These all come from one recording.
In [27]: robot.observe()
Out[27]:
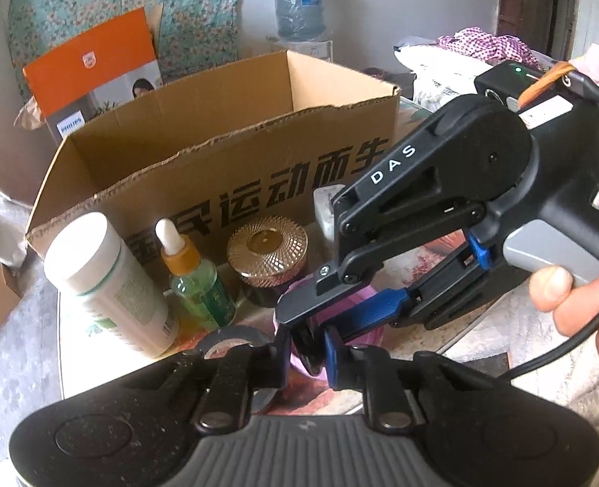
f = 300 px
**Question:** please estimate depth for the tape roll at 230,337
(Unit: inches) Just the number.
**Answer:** 7.9

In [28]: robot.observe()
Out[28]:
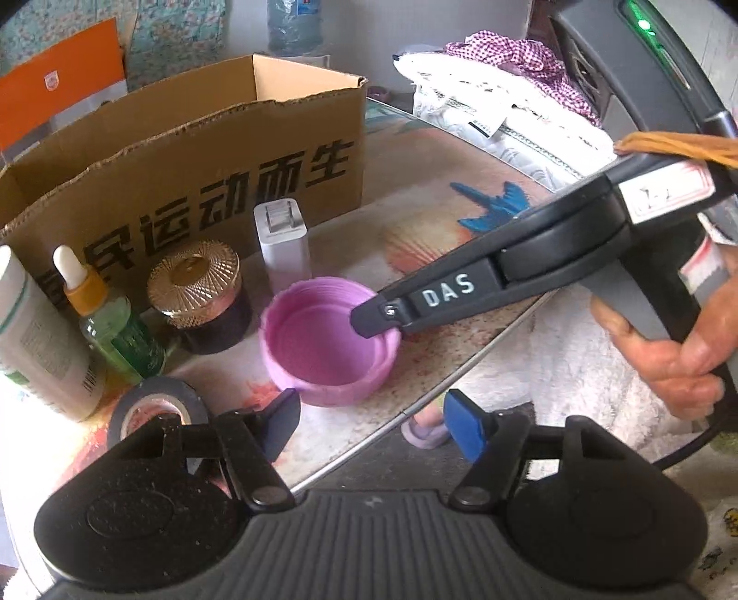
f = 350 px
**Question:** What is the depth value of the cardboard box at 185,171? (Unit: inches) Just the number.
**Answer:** 6.5

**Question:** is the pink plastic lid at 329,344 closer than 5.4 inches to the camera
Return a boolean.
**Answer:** False

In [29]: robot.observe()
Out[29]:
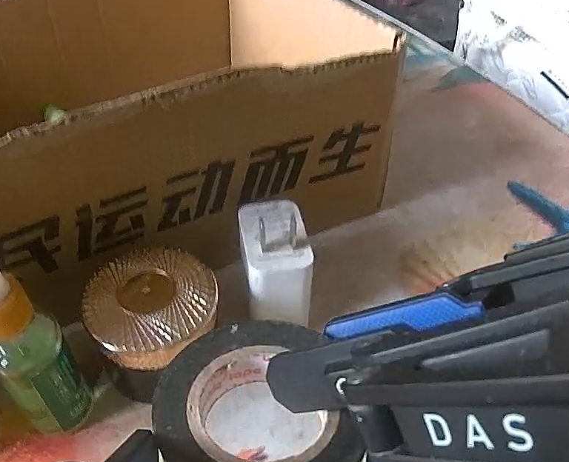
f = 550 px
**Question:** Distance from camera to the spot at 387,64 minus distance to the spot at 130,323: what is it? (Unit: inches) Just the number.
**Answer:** 1.7

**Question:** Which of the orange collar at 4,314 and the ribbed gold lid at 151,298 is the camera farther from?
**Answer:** ribbed gold lid

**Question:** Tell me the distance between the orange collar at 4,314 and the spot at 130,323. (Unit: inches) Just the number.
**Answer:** 2.2

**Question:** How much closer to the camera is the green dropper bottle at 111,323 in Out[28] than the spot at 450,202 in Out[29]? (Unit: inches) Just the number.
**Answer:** 8.2

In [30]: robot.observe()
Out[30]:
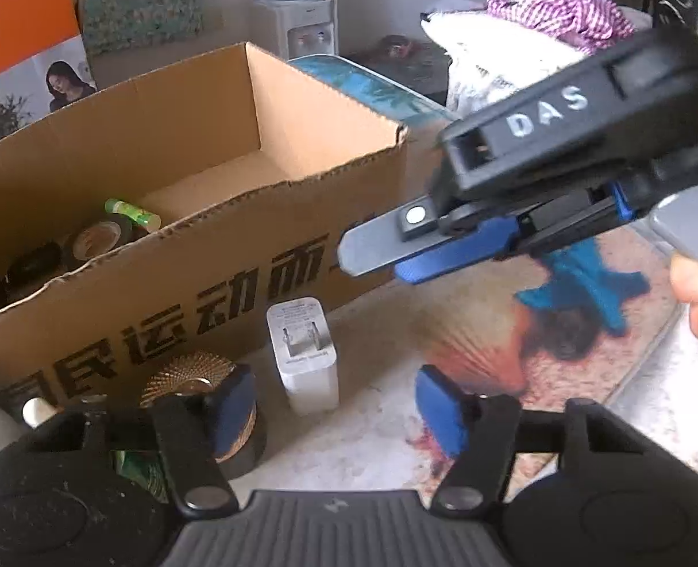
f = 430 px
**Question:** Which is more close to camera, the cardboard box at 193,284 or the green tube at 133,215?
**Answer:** cardboard box

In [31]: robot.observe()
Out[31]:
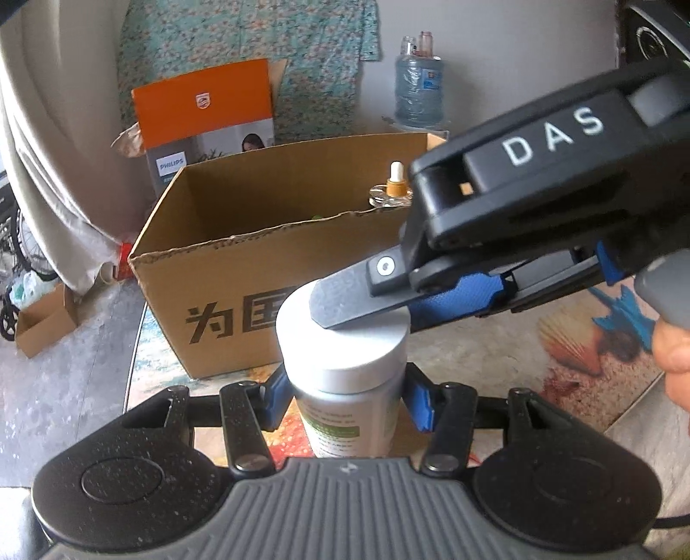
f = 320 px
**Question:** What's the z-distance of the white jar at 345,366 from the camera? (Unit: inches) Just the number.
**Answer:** 3.9

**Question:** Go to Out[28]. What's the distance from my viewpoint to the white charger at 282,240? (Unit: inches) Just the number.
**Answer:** 7.4

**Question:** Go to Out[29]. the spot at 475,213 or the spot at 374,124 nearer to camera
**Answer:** spot at 374,124

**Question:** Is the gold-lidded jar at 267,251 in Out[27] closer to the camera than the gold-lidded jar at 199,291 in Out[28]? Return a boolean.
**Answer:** False

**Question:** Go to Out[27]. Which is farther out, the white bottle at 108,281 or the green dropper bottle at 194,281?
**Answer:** green dropper bottle

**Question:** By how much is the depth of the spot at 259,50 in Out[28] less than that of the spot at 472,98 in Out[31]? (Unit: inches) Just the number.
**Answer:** 14.0

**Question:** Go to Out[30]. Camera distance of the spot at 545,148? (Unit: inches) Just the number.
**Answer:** 3.5

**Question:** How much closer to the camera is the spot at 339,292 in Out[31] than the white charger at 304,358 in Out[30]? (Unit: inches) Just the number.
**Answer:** 3.8

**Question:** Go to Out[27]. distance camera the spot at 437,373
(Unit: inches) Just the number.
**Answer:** 3.0

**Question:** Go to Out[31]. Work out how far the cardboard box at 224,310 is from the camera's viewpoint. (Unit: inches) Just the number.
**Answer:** 7.8

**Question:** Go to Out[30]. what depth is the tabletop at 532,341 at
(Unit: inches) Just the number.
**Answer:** 10.3

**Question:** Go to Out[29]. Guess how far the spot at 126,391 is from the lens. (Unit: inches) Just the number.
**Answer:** 9.2

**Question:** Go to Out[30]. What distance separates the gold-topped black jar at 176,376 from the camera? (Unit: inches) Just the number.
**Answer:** 7.7

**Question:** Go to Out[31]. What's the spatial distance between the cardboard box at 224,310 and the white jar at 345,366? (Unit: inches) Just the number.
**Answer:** 5.0

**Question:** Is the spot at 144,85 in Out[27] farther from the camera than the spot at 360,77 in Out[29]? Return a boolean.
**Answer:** True

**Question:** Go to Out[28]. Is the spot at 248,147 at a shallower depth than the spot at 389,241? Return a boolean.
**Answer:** True

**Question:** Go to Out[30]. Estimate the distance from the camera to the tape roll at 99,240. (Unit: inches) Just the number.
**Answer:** 12.4

